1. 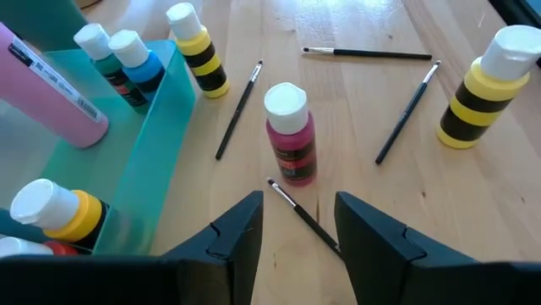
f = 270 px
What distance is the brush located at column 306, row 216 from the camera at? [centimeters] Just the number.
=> 22.8
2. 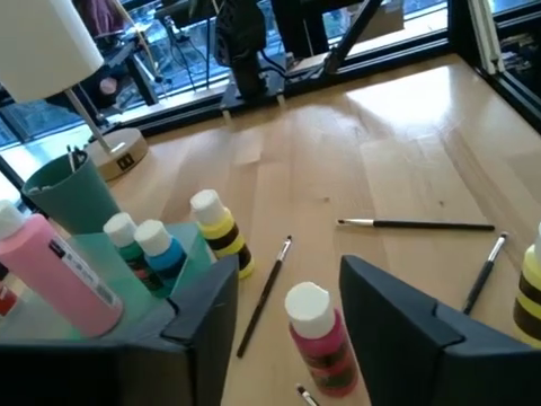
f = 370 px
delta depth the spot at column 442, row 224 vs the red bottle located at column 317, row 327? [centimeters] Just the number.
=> 14.0
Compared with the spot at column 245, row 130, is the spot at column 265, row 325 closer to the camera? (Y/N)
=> Y
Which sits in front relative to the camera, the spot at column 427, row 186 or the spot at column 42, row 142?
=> spot at column 427, row 186
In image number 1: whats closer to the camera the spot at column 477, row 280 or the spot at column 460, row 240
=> spot at column 477, row 280
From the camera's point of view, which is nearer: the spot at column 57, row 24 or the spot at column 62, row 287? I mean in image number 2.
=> spot at column 62, row 287
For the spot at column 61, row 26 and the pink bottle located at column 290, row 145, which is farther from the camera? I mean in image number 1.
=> spot at column 61, row 26
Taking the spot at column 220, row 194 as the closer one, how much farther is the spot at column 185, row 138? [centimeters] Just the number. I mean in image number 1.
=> 4.3
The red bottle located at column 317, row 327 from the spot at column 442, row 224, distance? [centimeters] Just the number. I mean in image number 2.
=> 20.1
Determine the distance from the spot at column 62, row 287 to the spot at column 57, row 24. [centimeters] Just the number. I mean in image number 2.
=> 40.2
